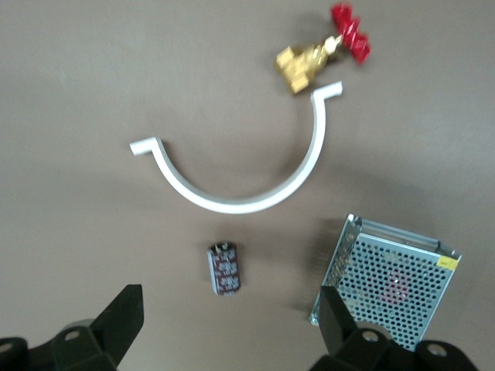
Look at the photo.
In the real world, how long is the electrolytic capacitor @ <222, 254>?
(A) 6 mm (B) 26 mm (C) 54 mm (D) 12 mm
C
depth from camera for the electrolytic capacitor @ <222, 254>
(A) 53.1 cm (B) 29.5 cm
B
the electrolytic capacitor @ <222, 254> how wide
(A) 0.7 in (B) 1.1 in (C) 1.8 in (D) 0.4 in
B
